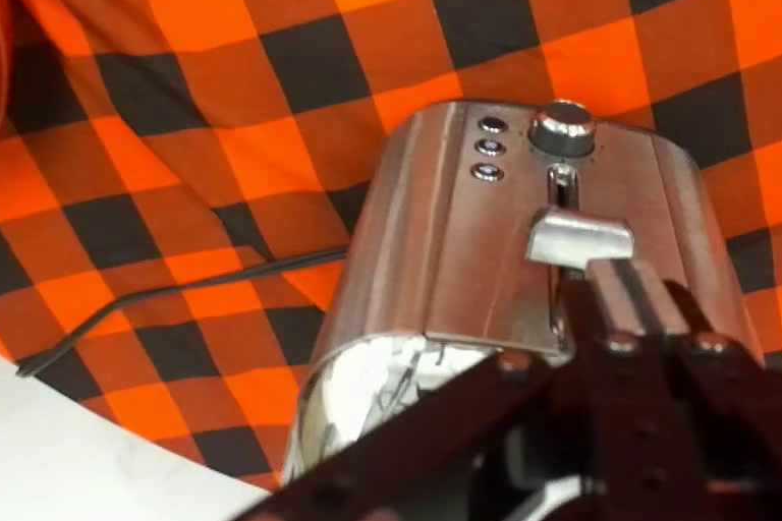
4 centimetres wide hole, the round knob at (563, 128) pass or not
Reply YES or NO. YES
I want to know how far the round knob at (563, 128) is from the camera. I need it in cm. ~29.1 centimetres
